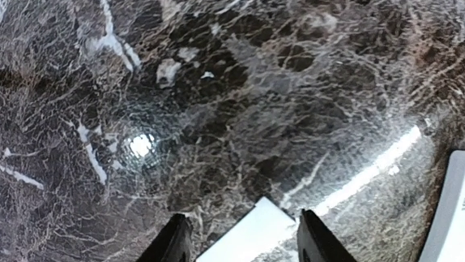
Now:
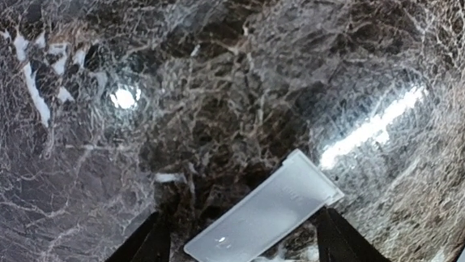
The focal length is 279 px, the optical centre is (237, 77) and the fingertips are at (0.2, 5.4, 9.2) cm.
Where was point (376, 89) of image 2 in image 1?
[315, 157]
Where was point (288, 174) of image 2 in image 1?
[260, 211]
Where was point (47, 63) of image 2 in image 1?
[104, 145]
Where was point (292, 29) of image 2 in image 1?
[256, 125]
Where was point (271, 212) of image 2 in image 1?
[251, 236]
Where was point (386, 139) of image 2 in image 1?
[326, 188]
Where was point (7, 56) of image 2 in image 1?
[72, 138]
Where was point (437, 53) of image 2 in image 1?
[363, 128]
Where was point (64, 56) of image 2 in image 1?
[116, 141]
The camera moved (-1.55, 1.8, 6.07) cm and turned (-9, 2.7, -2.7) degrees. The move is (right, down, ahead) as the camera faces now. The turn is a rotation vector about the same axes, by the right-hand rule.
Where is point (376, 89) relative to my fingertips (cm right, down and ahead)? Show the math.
Match in image 1: (315, 157)
Lens distortion: too large to triangulate
Depth ~ 9.1 cm
Right of the camera ~ 4.9 cm
Down from the camera ~ 0.4 cm
From the fingertips = (right, down, depth) - fingertips = (4.9, 0.4, 9.1) - (0.2, 5.4, 9.2) = (4.7, -5.0, -0.1) cm
If I closed now, would that point be between the fingertips? no
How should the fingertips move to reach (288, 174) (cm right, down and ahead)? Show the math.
Match in image 1: (260, 211)
Lens distortion: large, but it mostly cancels out here
Corrected for the turn = (260, 211) rotated by (9, -2.7, 2.7) degrees = (241, 161)
Disparity in x = 241 - 288 = -47 px
Pixels from centre = 241 - 237 = 4 px
Depth = (focal length * move right - pixels from centre * move ahead) / disparity = (279 * (-1.55) - 4 * 6.07) / (-47) = (-432.45 - 24.28) / (-47) = -456.73 / (-47) = 9.7 cm
Right of the camera ~ 1.9 cm
Down from the camera ~ 3.6 cm
From the fingertips = (right, down, depth) - fingertips = (1.9, 3.6, 9.7) - (0.2, 5.4, 9.2) = (1.7, -1.8, 0.5) cm
If I closed now, would that point be between the fingertips? maybe
